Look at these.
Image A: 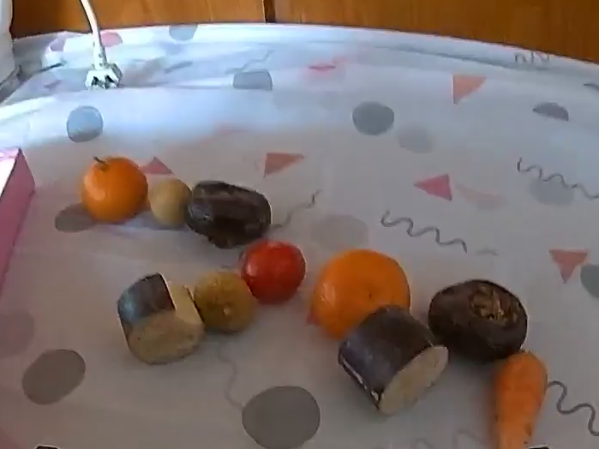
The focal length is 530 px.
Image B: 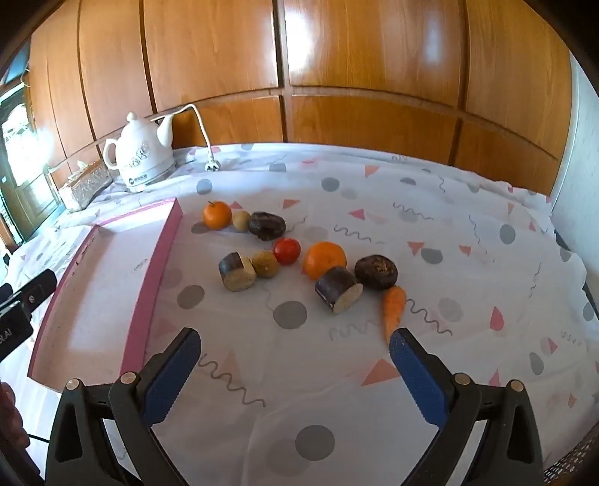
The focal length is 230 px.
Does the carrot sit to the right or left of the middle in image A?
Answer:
right
